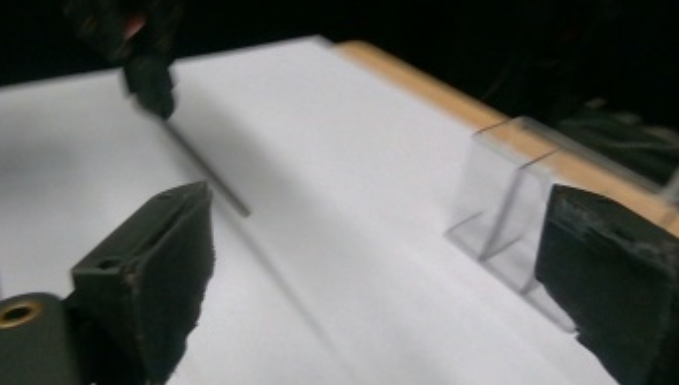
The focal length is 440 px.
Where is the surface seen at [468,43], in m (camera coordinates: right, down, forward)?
(0.467, -0.541, 1.589)

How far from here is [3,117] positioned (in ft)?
1.564

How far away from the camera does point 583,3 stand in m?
1.497

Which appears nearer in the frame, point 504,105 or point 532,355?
point 532,355

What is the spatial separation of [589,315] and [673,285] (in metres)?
0.021

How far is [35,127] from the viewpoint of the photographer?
468 millimetres

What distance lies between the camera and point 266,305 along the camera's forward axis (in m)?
0.314

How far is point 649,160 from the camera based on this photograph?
5.559 ft

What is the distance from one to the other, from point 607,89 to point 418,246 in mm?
1884

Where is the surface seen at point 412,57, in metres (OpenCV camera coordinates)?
(0.272, -0.507, 1.645)

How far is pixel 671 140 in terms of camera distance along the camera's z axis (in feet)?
5.875

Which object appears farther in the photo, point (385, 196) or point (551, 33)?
point (551, 33)

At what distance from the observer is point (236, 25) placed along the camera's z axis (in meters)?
1.062

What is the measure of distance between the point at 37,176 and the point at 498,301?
1.387 feet

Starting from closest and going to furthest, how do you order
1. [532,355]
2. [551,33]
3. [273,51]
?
[532,355], [273,51], [551,33]

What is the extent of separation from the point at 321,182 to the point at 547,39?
4.690 ft

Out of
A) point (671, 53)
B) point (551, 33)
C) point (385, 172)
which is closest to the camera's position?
point (385, 172)

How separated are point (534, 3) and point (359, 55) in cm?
92.6

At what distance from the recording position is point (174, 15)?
27.7 centimetres

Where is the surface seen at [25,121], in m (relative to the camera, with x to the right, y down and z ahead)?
(-0.349, -0.078, 0.476)

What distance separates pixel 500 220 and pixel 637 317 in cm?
27.3

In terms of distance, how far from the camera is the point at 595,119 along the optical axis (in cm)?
187.1
